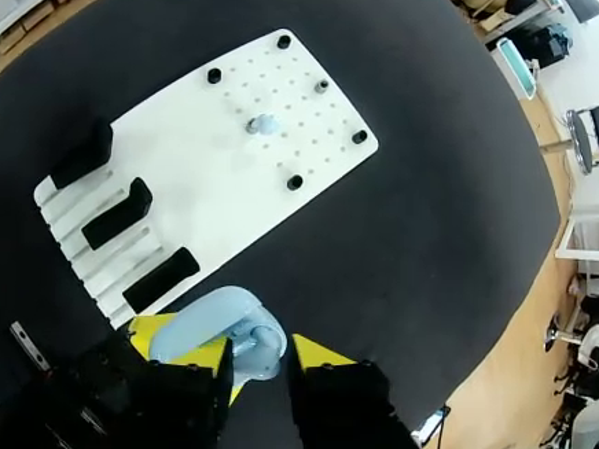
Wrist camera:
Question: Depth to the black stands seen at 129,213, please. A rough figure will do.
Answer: The black stands seen at 129,213 sits about 0.19 meters away.

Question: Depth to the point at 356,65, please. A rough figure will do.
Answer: The point at 356,65 sits about 0.28 meters away.

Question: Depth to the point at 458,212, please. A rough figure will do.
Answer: The point at 458,212 sits about 0.31 meters away.

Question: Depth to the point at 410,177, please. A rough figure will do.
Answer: The point at 410,177 sits about 0.29 meters away.

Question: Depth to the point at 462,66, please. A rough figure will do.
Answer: The point at 462,66 sits about 0.34 meters away.

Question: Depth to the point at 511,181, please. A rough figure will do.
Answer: The point at 511,181 sits about 0.36 meters away.

